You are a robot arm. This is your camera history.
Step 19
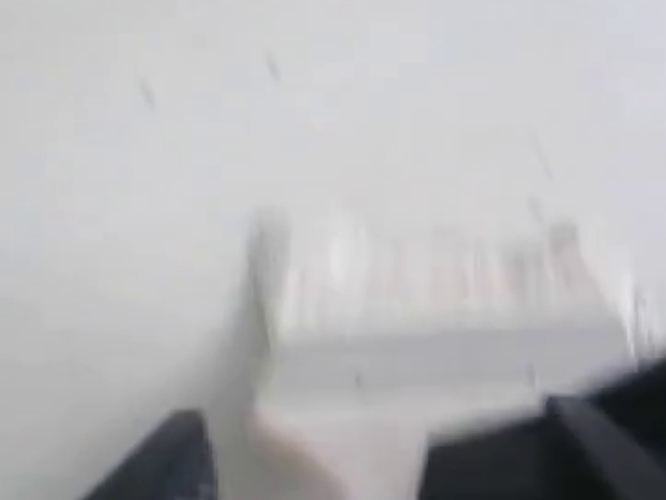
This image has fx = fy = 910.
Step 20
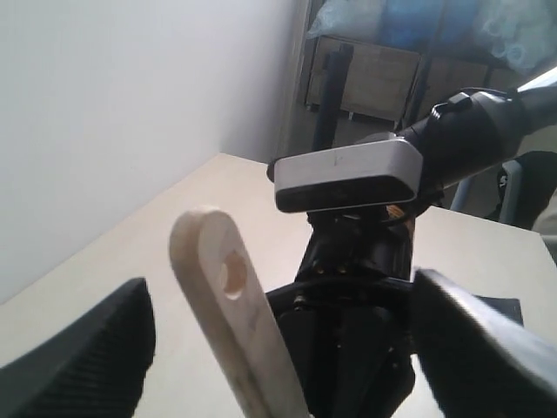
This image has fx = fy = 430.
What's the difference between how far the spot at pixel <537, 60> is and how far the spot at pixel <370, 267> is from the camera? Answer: 3066mm
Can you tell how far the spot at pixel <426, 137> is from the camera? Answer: 269mm
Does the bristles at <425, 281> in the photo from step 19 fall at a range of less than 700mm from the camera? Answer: yep
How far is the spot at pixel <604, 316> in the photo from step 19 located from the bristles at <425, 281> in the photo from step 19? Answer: 55mm
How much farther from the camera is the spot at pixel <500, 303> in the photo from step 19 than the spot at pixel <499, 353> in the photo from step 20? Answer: 193mm
